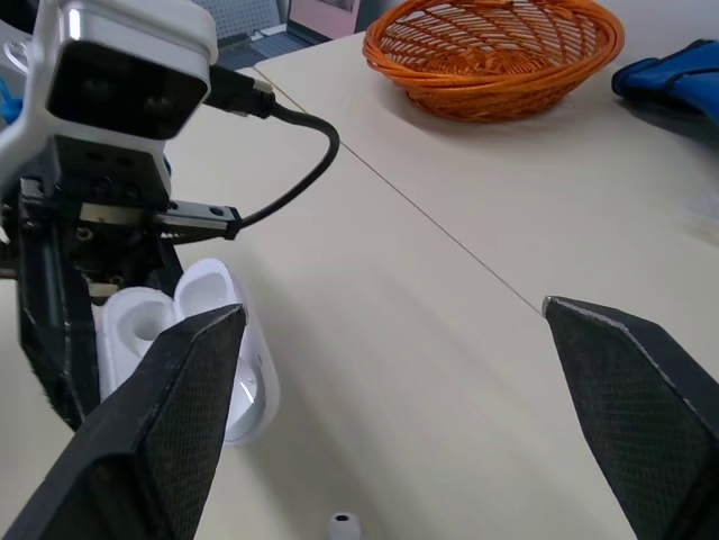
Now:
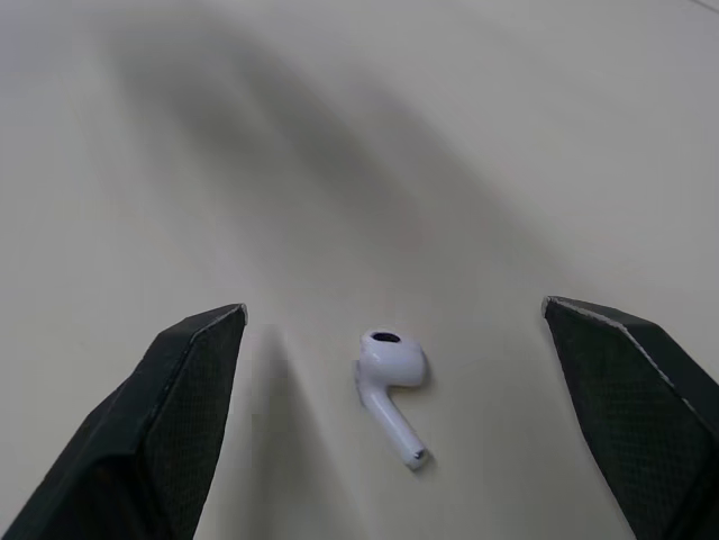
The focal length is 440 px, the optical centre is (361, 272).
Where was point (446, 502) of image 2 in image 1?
out of view
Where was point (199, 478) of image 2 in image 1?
on the gripper
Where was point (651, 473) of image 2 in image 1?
on the gripper
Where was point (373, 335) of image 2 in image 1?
[339, 511]
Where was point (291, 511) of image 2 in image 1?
out of view
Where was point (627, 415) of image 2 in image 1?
on the gripper
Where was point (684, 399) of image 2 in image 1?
on the gripper
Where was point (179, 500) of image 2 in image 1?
on the gripper
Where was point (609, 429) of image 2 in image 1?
on the gripper
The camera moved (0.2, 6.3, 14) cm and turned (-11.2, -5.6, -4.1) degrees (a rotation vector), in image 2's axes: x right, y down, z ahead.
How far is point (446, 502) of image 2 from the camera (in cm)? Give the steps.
In image 1: out of view, so can't triangulate
Estimated depth ≈ 8.8 cm
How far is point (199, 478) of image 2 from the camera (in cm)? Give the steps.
In image 1: it moves with the camera, so can't triangulate
Estimated depth ≈ 7.1 cm
